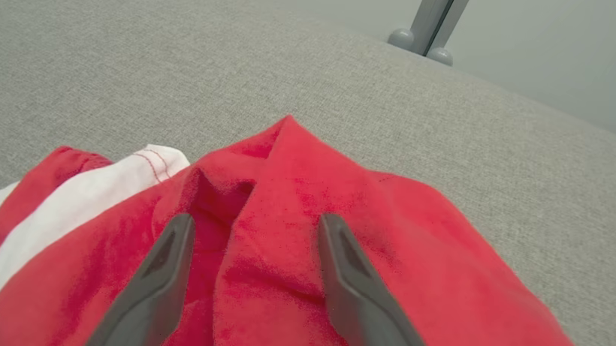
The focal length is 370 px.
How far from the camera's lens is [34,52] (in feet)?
0.76

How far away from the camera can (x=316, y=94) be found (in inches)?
10.13

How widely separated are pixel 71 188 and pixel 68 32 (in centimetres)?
19.3

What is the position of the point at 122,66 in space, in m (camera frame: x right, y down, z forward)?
(-0.125, -0.072, 0.237)

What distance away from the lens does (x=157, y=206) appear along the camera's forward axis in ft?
0.40

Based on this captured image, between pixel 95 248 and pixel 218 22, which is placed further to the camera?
pixel 218 22

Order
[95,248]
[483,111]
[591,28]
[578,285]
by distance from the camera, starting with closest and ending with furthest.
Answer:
[95,248] < [578,285] < [483,111] < [591,28]

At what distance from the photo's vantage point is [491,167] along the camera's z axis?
241 millimetres

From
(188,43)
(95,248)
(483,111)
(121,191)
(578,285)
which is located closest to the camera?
(95,248)

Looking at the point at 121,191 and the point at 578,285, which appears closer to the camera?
the point at 121,191

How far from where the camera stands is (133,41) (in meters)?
0.26

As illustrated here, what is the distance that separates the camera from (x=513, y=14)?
1.780ft

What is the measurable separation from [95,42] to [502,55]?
0.54 m

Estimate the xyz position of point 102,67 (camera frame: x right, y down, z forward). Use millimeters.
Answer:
(-137, -71, 233)

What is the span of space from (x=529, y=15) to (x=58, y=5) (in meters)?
0.56

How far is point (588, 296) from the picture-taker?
0.630 feet

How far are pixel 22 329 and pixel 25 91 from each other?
0.582ft

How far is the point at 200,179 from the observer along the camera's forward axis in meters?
0.13

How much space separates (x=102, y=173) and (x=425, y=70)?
0.27 m

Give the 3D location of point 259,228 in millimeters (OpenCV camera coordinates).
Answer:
(-15, 17, 111)

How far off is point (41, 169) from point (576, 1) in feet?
1.98

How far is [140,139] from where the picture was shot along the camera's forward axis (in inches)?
7.78

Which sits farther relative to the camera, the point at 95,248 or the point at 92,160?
the point at 92,160
